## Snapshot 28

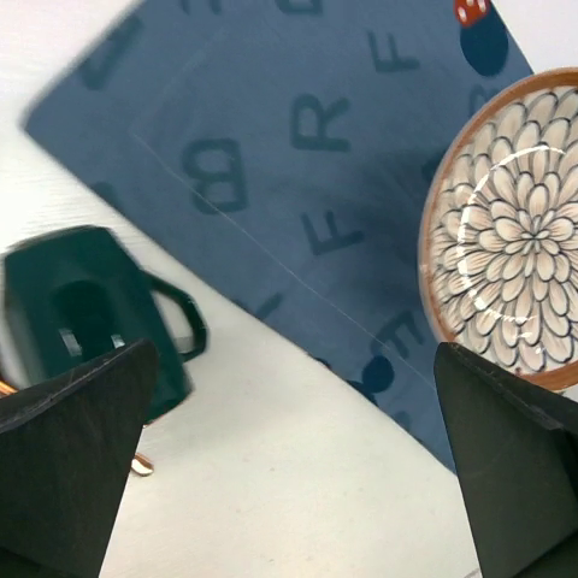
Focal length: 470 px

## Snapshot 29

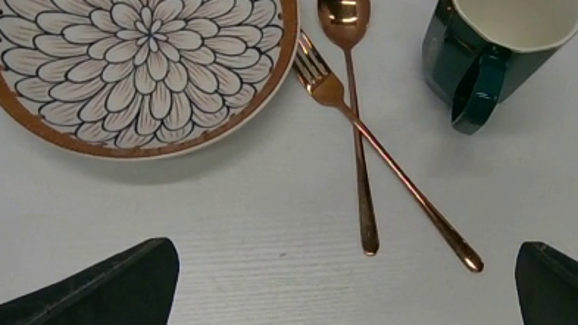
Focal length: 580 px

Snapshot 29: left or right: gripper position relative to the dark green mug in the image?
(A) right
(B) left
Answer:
B
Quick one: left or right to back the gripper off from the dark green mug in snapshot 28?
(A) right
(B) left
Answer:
A
